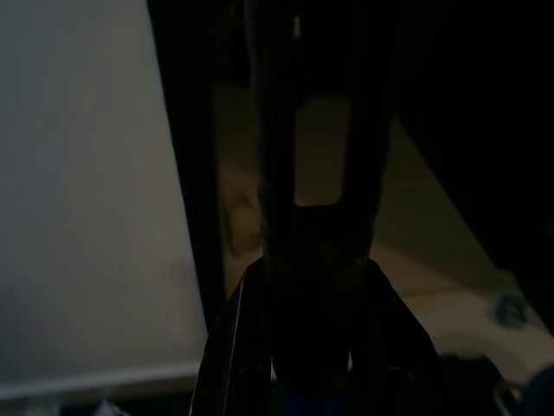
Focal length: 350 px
Comparing the spot at pixel x=184, y=267 with the spot at pixel x=95, y=52, the nearer to the camera is the spot at pixel x=95, y=52.
The spot at pixel x=177, y=181 lies at roughly 30.1cm from the camera.
In terms of distance to the camera, between the spot at pixel x=152, y=48 and the spot at pixel x=138, y=204 the larger belongs to the spot at pixel x=138, y=204.
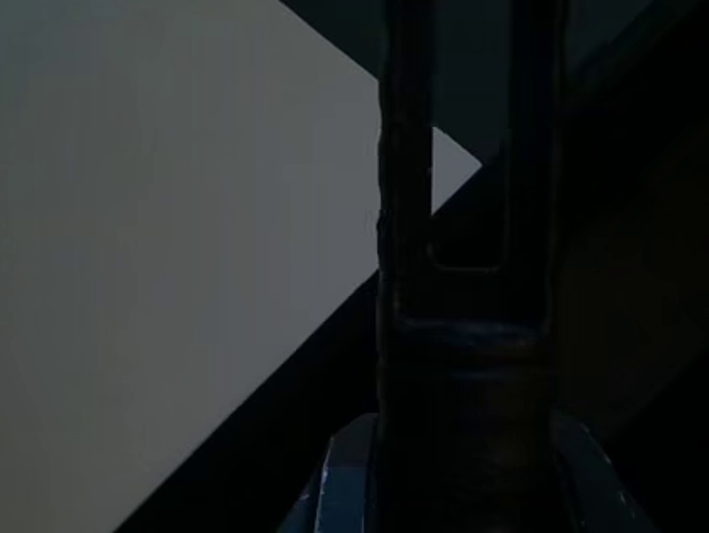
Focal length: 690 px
The spot at pixel x=420, y=273 lies at roughly 7.5cm from the camera.
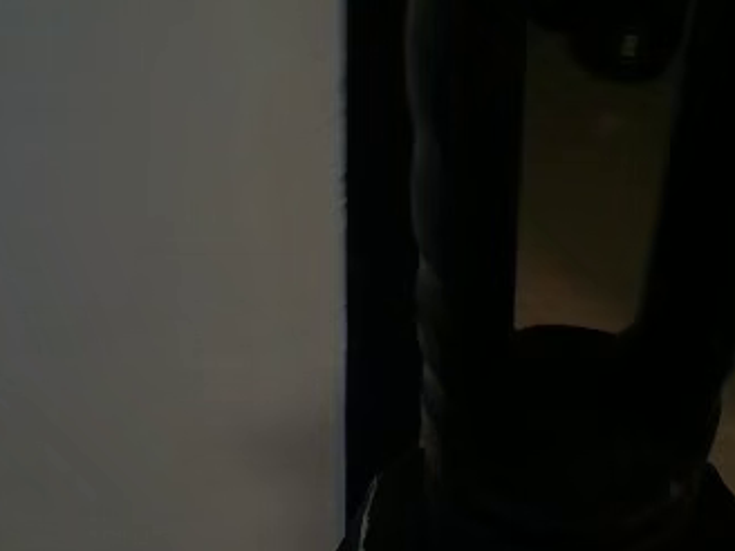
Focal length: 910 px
The spot at pixel x=263, y=471 lies at roughly 39.0cm from the camera.
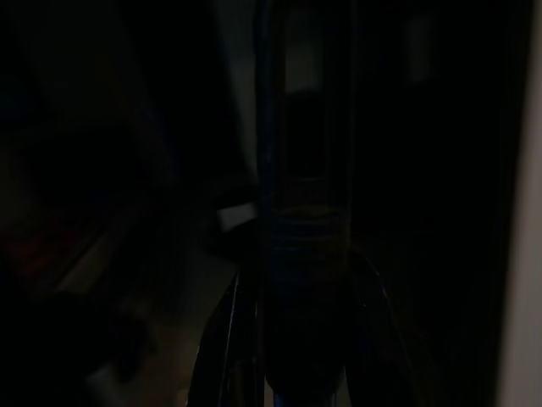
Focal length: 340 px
The spot at pixel x=278, y=16 lies at roughly 6.3cm from the camera.
